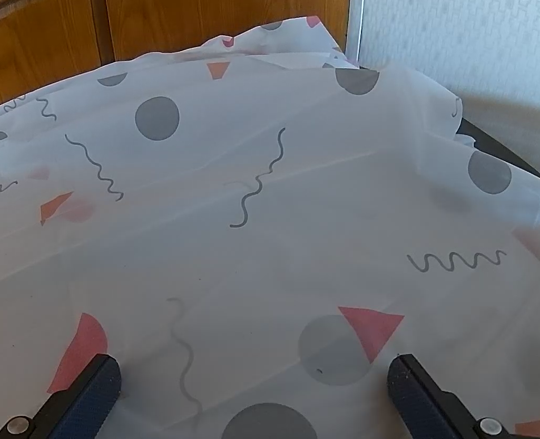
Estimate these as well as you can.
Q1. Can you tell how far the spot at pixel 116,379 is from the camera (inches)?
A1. 3.6 inches.

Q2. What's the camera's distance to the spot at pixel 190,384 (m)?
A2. 0.098 metres.

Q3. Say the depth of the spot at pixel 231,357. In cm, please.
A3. 10.7 centimetres.

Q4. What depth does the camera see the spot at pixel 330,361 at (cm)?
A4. 10.6 centimetres.

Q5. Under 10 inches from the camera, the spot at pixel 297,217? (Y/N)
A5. Y.

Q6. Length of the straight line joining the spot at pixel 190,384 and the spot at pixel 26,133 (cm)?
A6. 27.2 centimetres.

